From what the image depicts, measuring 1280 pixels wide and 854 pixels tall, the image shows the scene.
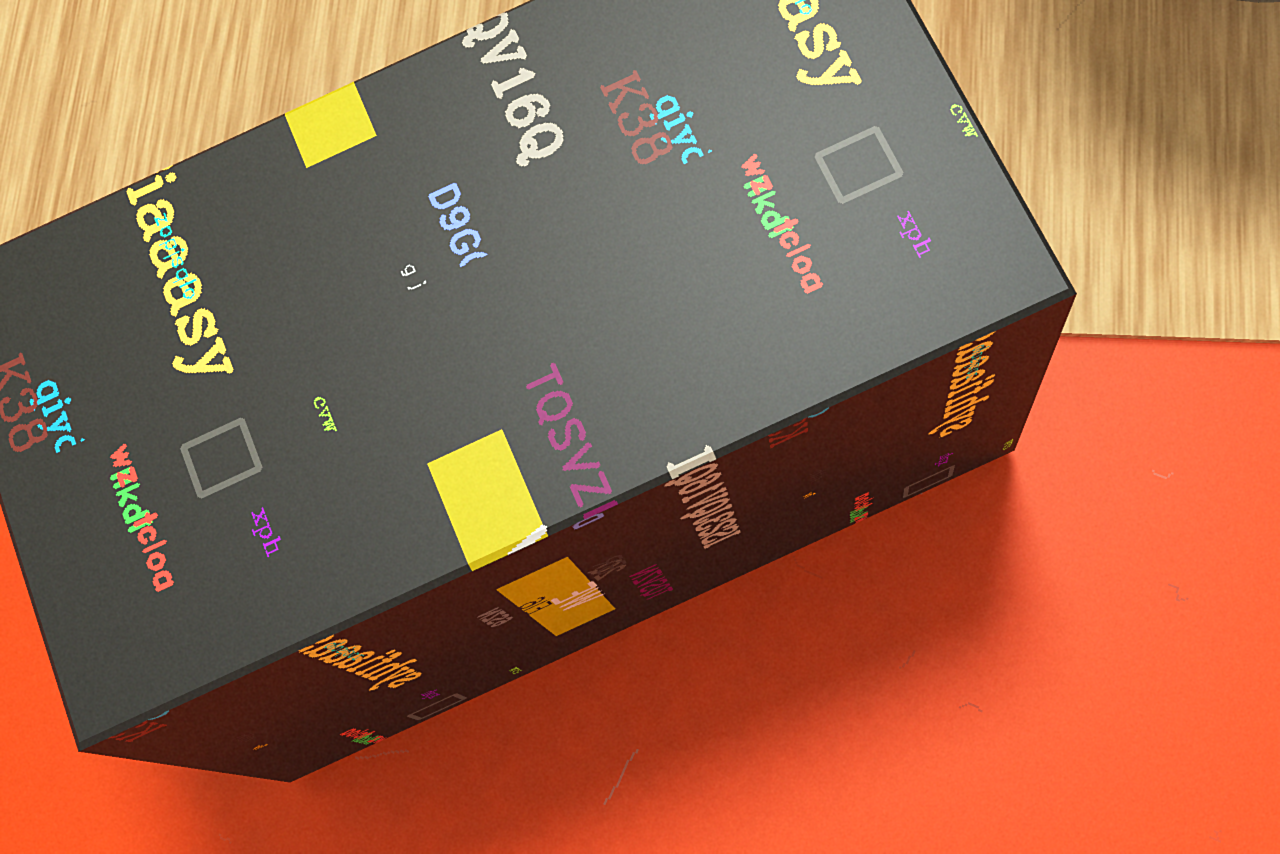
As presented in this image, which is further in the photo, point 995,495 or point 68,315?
point 995,495

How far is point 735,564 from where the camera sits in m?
0.246

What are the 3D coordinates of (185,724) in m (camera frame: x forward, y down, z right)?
(0.195, 0.037, -0.056)

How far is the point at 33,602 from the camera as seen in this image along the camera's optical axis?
0.191 meters

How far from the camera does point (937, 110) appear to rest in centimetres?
19.3

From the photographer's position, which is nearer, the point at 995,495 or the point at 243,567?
the point at 243,567

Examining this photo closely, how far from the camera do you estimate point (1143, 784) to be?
0.795ft

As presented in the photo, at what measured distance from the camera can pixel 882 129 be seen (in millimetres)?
193

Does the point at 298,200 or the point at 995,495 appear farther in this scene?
the point at 995,495

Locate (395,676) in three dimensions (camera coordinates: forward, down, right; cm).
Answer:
(21.9, 3.5, -3.4)

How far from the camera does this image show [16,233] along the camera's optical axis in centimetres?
29.1

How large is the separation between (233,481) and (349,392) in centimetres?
1.8

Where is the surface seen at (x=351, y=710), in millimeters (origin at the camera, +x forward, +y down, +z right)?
(227, 41, -41)

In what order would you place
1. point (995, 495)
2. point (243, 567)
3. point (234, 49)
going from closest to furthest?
1. point (243, 567)
2. point (995, 495)
3. point (234, 49)

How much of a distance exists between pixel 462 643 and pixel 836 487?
0.057 meters

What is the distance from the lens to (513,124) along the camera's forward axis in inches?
7.87

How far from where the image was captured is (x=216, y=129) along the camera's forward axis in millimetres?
292

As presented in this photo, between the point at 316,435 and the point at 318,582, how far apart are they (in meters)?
0.018

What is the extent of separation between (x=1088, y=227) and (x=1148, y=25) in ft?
0.128

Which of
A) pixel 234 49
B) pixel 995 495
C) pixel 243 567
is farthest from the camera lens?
pixel 234 49

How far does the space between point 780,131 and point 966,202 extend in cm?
2.4

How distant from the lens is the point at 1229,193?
0.264m
